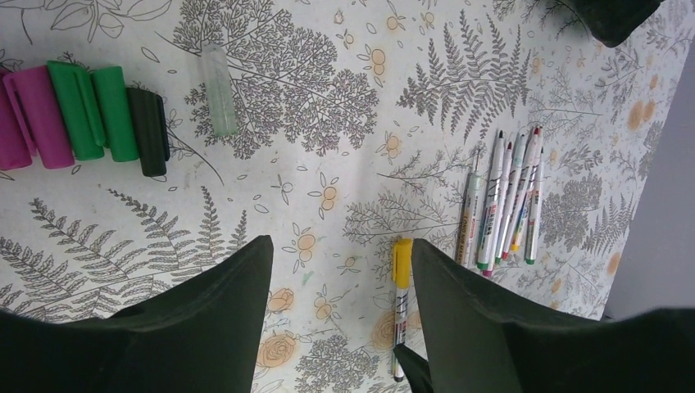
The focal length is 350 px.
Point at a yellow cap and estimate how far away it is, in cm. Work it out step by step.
Position in the image: (402, 241)
Endpoints: (399, 287), (403, 238)
Size in the image = sqrt((403 - 399)**2 + (287 - 238)**2) = 49 px
Physical size ~ 4.2 cm
Depth = focal length * physical size / size in the image = 350 * 4.2 / 49 = 30.0 cm
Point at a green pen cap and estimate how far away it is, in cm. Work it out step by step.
Position in the image: (107, 77)
Endpoints: (105, 68), (125, 160)
Size in the image = sqrt((125 - 105)**2 + (160 - 68)**2) = 94 px
Physical size ~ 4.0 cm
Depth = focal length * physical size / size in the image = 350 * 4.0 / 94 = 14.9 cm
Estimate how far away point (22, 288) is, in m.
0.162
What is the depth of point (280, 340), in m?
0.249
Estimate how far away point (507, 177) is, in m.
0.333
